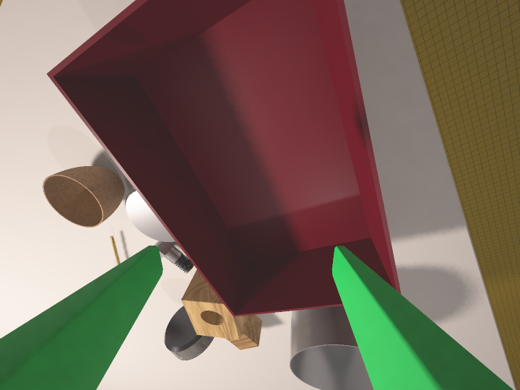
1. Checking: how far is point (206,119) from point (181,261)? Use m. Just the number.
0.209
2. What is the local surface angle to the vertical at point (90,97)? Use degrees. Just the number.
0
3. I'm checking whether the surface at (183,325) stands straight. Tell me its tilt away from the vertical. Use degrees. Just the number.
0
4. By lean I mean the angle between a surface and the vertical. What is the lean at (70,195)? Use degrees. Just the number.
9
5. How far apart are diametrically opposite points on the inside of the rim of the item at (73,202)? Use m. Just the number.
0.068
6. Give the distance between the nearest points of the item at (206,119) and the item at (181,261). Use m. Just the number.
0.076
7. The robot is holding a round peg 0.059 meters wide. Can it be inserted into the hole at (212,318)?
No
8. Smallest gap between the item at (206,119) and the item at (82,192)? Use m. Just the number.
0.091
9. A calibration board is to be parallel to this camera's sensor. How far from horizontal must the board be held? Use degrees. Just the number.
31
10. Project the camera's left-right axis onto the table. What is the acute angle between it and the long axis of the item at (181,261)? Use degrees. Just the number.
48
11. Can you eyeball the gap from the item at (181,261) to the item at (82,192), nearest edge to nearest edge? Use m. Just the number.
0.068
